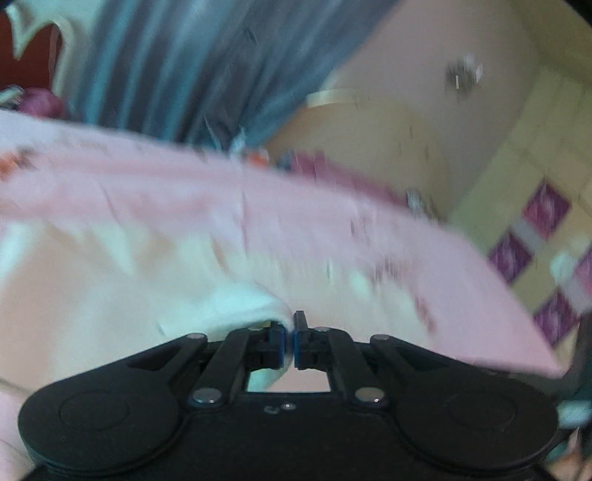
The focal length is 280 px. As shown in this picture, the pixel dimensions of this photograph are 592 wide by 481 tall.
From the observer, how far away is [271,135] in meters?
1.42

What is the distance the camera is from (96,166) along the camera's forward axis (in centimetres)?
26.4

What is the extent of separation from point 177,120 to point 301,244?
47.00 inches

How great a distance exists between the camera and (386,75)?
1.39 metres

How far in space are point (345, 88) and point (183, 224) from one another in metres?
1.52

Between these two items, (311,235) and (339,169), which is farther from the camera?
(339,169)

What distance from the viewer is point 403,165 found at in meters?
1.89

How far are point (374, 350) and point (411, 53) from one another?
1937 millimetres

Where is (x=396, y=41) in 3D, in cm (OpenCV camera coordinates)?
(66.1, -128.7, 123.9)

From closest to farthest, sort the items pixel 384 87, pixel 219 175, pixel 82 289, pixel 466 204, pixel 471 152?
pixel 82 289, pixel 219 175, pixel 384 87, pixel 471 152, pixel 466 204

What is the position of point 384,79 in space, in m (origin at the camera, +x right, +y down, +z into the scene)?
(0.600, -1.070, 1.403)

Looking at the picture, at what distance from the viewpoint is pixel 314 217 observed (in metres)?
0.44

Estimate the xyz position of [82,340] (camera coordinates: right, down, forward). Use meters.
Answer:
(-0.133, 0.057, 0.134)

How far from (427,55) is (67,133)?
1992 millimetres

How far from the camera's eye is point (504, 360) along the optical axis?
38.4cm

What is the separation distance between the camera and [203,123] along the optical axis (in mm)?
1255

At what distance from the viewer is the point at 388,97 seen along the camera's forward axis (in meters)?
1.49

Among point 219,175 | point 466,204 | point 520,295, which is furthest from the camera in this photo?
point 466,204

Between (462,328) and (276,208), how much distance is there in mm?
382

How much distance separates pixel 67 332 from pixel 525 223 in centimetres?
287.6

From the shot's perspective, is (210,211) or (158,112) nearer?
(210,211)

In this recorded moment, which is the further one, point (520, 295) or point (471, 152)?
point (471, 152)

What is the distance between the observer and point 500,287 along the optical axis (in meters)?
0.72
